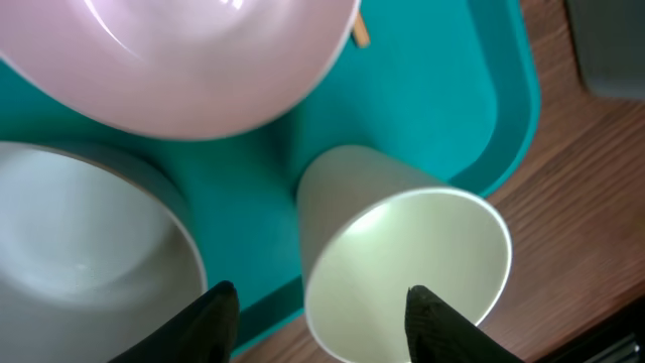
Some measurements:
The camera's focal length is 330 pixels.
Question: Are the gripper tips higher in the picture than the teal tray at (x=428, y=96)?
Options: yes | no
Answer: no

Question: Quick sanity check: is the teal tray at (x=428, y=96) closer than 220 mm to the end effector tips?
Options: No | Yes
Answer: Yes

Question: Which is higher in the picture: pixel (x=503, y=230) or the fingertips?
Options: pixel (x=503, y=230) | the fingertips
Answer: pixel (x=503, y=230)

